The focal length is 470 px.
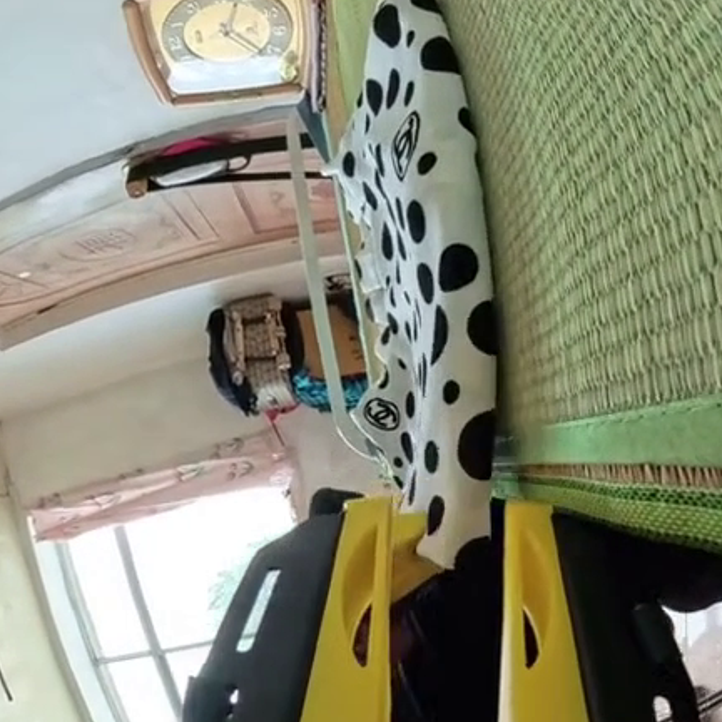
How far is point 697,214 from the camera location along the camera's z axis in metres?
0.058

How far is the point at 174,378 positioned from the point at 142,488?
58.3 centimetres

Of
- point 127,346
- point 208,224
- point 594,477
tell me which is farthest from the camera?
point 127,346

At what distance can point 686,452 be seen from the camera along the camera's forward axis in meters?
0.062

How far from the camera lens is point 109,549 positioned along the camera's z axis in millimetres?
2420

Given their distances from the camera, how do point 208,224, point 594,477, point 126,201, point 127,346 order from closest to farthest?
1. point 594,477
2. point 126,201
3. point 208,224
4. point 127,346

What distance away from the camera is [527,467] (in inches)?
5.02

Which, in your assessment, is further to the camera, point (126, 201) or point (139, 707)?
point (139, 707)

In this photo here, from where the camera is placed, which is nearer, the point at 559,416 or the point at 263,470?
the point at 559,416

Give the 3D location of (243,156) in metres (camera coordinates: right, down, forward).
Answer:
(-0.260, -0.459, 1.010)

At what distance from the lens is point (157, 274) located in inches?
65.98

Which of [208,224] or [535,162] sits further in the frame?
[208,224]

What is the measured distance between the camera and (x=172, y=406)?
235.7 centimetres

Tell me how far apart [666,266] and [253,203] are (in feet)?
4.742

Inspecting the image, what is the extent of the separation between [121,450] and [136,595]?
869mm

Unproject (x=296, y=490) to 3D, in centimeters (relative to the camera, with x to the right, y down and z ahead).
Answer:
(-33.3, 62.9, 228.0)

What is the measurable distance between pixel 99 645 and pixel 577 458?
128.94 inches

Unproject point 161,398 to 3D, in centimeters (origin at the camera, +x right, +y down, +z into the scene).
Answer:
(-103.9, 14.3, 236.5)

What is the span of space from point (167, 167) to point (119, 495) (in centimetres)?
184.7

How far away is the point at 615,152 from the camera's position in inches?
3.02

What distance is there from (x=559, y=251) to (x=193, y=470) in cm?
236.4

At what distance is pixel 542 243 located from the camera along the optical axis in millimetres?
110

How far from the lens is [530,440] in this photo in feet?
0.403
